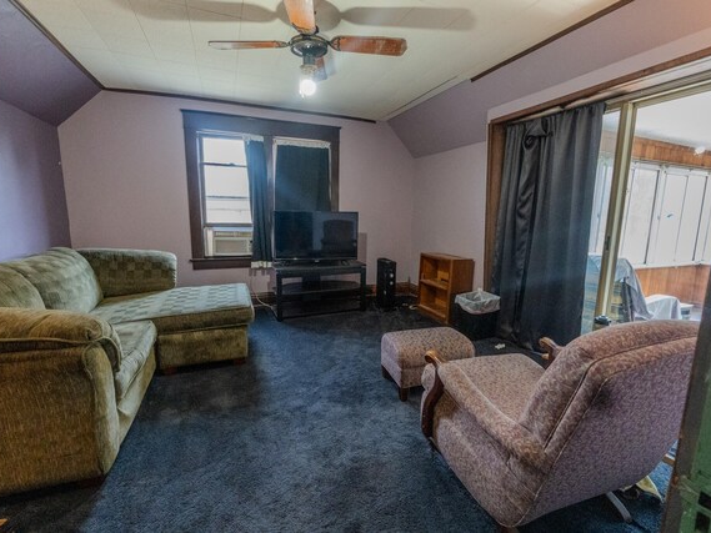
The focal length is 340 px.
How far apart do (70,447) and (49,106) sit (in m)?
3.01

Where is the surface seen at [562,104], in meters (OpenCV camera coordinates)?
(1.61, -1.26, 2.61)

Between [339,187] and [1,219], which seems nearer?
[1,219]

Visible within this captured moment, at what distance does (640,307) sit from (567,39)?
7.09 feet

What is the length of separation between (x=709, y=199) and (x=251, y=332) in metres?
4.52

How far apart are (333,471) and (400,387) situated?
2.44 ft

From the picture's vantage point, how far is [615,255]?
8.46 feet

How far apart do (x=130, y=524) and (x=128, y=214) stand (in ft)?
10.7

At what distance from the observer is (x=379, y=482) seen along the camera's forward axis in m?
1.60

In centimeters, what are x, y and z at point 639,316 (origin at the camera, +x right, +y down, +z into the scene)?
(236, 41, 278)

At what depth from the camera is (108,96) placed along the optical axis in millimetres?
3521

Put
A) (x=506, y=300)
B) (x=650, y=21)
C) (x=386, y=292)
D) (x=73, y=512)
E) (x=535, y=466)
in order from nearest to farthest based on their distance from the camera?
(x=535, y=466), (x=73, y=512), (x=650, y=21), (x=506, y=300), (x=386, y=292)

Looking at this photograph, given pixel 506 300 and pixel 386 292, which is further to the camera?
pixel 386 292

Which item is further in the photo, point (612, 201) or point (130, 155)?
point (130, 155)

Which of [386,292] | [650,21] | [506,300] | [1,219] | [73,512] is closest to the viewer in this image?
[73,512]

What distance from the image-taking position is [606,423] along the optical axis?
95 centimetres

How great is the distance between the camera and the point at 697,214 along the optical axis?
312 cm

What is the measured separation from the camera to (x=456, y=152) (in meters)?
4.06

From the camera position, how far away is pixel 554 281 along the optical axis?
283cm

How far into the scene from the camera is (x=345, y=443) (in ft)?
6.13

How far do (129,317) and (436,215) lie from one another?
3.51m

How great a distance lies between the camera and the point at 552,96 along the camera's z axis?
2.66m

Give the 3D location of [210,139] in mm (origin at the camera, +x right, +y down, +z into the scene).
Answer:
(-1687, -1488, 3995)
